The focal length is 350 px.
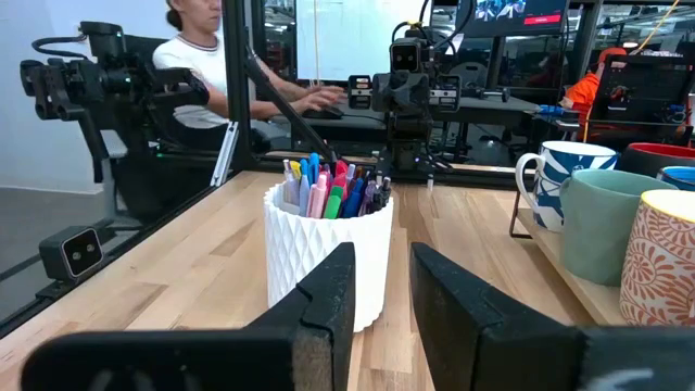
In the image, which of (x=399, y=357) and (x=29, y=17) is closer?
(x=399, y=357)

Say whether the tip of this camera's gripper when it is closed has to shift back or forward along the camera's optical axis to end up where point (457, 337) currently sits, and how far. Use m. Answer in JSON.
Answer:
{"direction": "back", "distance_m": 0.038}

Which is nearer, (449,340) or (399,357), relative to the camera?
(449,340)

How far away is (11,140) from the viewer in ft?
8.391

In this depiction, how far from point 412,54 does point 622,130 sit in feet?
6.983

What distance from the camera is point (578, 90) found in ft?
6.789

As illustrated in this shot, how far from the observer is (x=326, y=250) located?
0.933 feet

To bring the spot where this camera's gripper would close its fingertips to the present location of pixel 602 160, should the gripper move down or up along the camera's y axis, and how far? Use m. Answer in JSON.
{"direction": "up", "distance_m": 0.061}

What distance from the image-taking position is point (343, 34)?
2.544 meters

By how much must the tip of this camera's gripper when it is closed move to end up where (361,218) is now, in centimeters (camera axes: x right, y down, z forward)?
(-0.5, -0.1, 17.5)

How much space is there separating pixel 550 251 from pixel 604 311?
0.112 meters

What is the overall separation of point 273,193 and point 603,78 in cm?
234.8

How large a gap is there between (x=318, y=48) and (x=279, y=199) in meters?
2.514

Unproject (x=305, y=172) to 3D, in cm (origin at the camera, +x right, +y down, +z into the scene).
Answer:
(-4.5, -2.3, 32.6)

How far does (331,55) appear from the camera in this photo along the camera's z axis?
260.7cm

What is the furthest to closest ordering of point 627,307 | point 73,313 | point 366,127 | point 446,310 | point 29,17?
point 29,17, point 366,127, point 73,313, point 627,307, point 446,310

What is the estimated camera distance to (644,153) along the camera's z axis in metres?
0.421

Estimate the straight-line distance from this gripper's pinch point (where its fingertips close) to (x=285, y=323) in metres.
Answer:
0.055

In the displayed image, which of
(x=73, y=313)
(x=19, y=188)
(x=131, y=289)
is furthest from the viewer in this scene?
(x=19, y=188)

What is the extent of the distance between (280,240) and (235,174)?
519mm

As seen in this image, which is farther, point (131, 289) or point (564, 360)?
point (131, 289)

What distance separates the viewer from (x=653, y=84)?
6.514ft

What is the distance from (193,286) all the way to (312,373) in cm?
40.0

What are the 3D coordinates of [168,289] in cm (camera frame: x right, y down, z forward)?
(-20.4, 10.2, 38.3)

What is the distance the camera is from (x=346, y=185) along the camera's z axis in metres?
0.315

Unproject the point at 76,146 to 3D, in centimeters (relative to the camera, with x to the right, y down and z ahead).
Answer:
(-203.1, -37.2, 254.1)

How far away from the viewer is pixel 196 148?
0.832 meters
